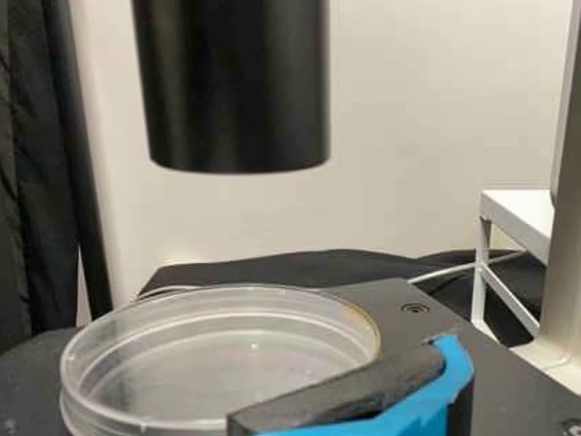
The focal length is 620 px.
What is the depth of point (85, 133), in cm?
79.7
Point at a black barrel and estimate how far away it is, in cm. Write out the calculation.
Pixel: (230, 28)
Opposite edges: (139, 66), (326, 64)
Apparent span = √((326 − 139)² + (66 − 64)²) = 187 px
Actual span ≈ 4.2 cm
Distance from the camera = focal length × actual span / apparent span = 620 × 4.2 / 187 = 13.9 cm
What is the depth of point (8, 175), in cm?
78.9
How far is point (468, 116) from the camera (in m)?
0.897
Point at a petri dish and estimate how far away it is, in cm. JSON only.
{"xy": [141, 418], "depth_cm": 14.7}
